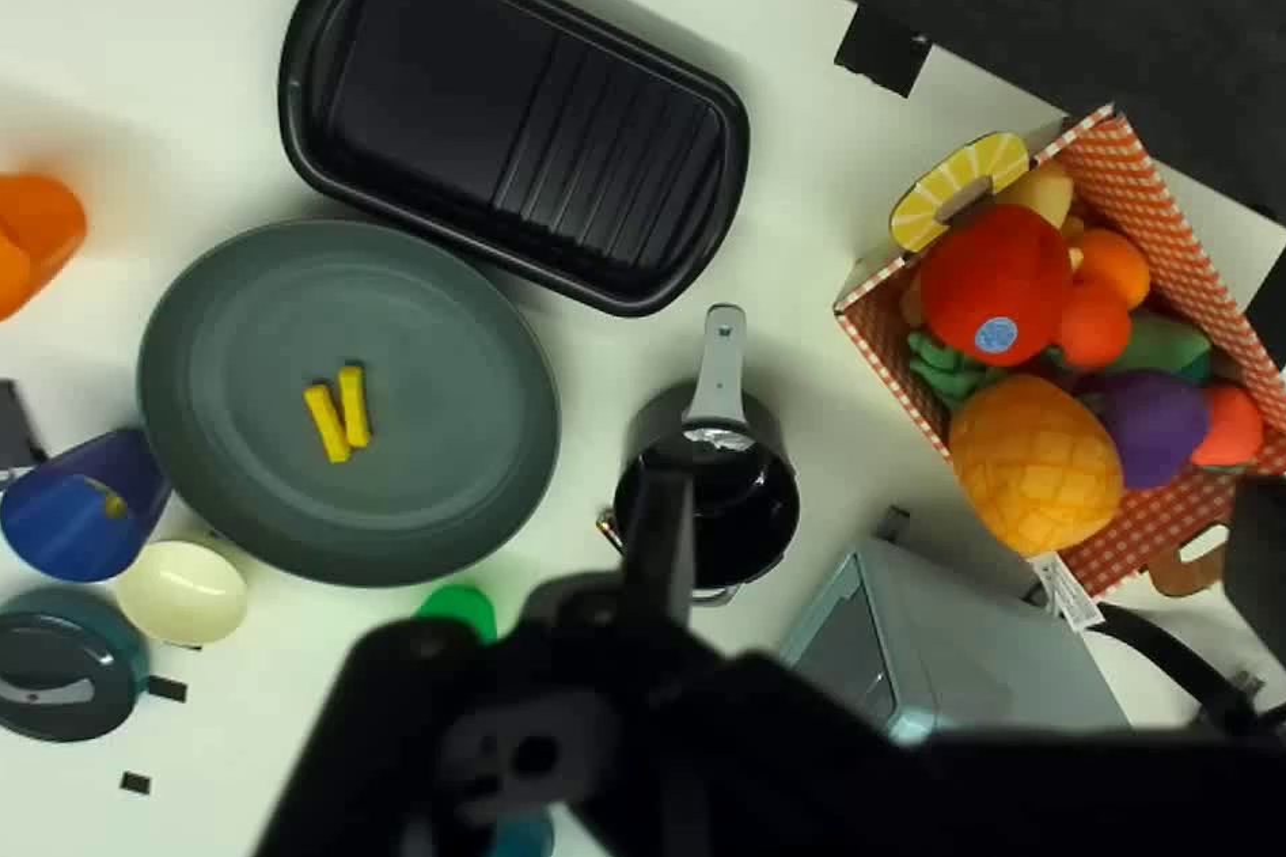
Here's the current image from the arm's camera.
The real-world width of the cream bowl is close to 3.3 inches.
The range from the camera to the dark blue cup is 23.0 inches.
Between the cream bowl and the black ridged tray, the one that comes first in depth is the black ridged tray.
